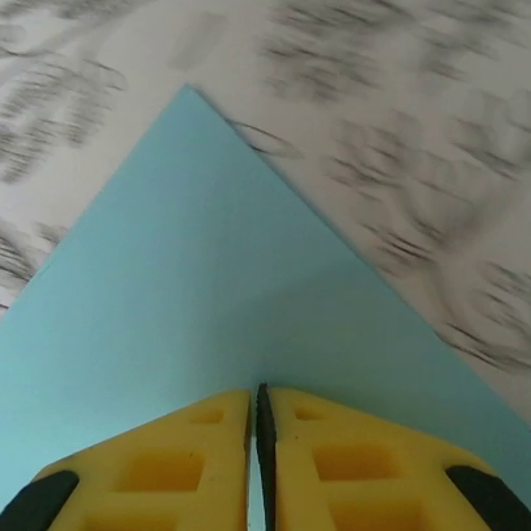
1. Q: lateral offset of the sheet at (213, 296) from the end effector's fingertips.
Left 0.9 cm.
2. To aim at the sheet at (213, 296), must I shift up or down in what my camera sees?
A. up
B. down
A
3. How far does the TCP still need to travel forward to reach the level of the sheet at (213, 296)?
0.8 cm.
